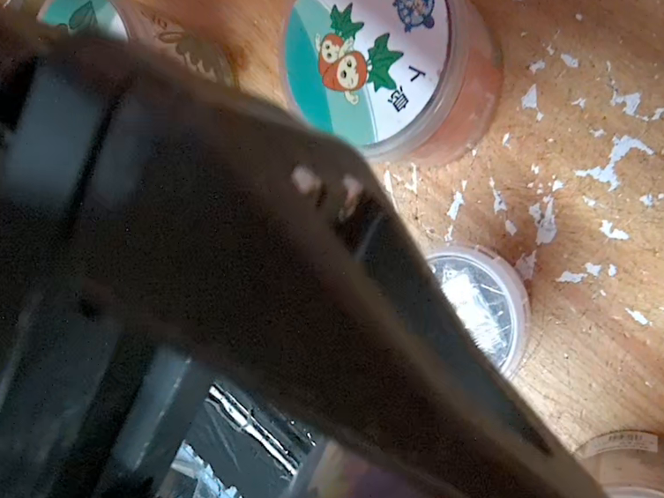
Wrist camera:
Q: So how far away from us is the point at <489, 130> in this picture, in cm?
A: about 32.4cm
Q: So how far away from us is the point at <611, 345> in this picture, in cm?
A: about 29.7cm
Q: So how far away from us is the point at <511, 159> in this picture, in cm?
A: about 31.9cm
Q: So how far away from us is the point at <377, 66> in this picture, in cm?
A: about 26.1cm
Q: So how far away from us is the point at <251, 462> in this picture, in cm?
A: about 41.0cm
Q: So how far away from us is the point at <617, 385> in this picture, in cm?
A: about 29.6cm
